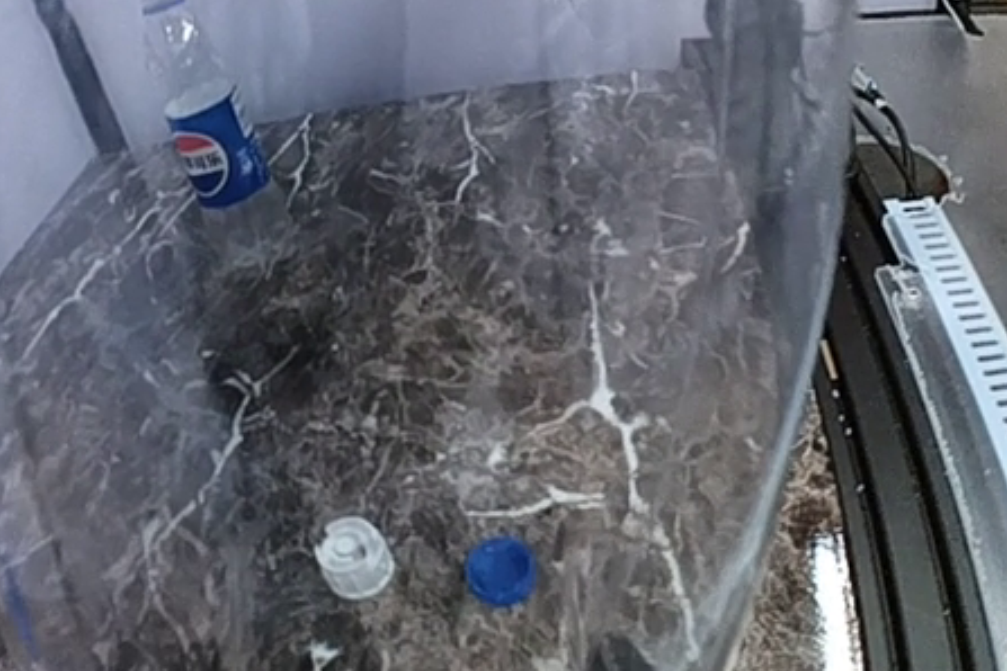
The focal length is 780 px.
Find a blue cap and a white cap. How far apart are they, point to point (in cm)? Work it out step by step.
Blue cap: at (503, 564), depth ≈ 32.5 cm
White cap: at (352, 555), depth ≈ 33.5 cm
Offset in the image plane ≈ 6.8 cm
Depth offset = 33.5 − 32.5 = 1.0 cm
Distance = √(offset in the image plane² + depth offset²) = √(6.8² + 1.0²) = 6.9 cm
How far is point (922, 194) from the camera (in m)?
0.447
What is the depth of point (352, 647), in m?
0.313
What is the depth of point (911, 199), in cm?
44.7
